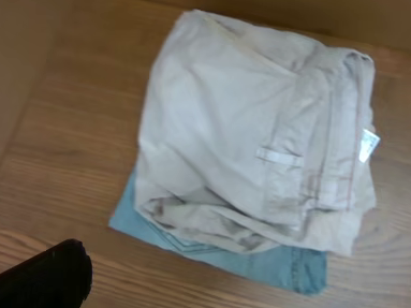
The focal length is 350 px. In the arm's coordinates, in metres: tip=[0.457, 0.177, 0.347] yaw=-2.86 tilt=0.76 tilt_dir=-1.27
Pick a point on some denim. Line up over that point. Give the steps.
Denim: pixel (232, 251)
Going straight down, the gripper lands at: (255, 250)
Offset right in the image: about -0.026 m
Offset up in the image: about -0.002 m
Image right, in the arm's axes = (cos(yaw), sin(yaw)) = (cos(-2.86), sin(-2.86)) = (-0.961, -0.278)
Image up, in the arm's axes = (-sin(yaw), cos(yaw)) = (0.278, -0.961)
Move = offset right * image right + offset up * image up = -0.026 * (-0.961, -0.278) + (-0.002) * (0.278, -0.961) = (0.024, 0.009) m
Goal = tip + move = (0.457, 0.177) + (0.024, 0.009) = (0.481, 0.186) m
Length of the move = sqrt(0.024^2 + 0.009^2) = 0.026 m
Already lined up (within 0.02 m)? 0.026 >= 0.02, so no
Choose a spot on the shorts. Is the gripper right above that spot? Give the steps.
Shorts: pixel (252, 146)
Going straight down, the gripper lands at: (255, 250)
Offset right in the image: about -0.004 m
Offset up in the image: about 0.113 m
Image right, in the arm's axes = (cos(yaw), sin(yaw)) = (cos(-2.86), sin(-2.86)) = (-0.961, -0.278)
Image up, in the arm's axes = (-sin(yaw), cos(yaw)) = (0.278, -0.961)
Move = offset right * image right + offset up * image up = -0.004 * (-0.961, -0.278) + 0.113 * (0.278, -0.961) = (0.035, -0.107) m
Goal = tip + move = (0.457, 0.177) + (0.035, -0.107) = (0.492, 0.070) m
Length of the move = sqrt(0.035^2 + (-0.107)^2) = 0.113 m
Lined up (within 0.02 m)? 0.113 >= 0.02, so no
